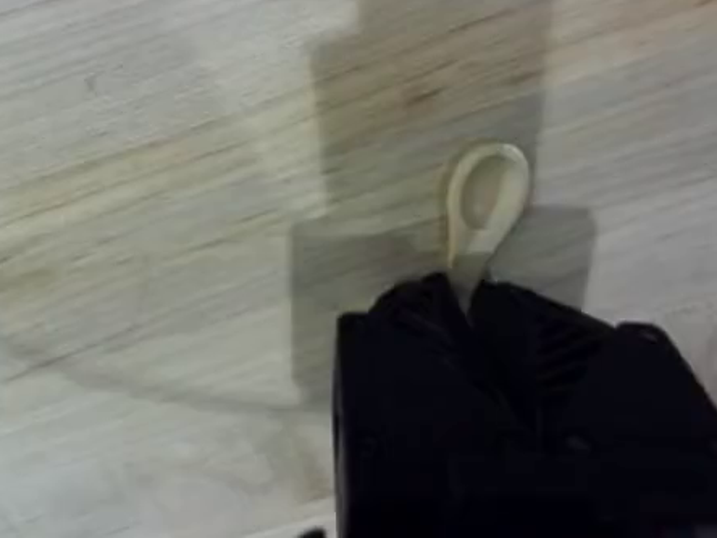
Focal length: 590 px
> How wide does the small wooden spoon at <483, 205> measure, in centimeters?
2.7 centimeters.
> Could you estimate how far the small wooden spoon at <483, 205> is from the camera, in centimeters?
19.6 centimeters.
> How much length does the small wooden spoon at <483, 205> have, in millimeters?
43 millimeters.
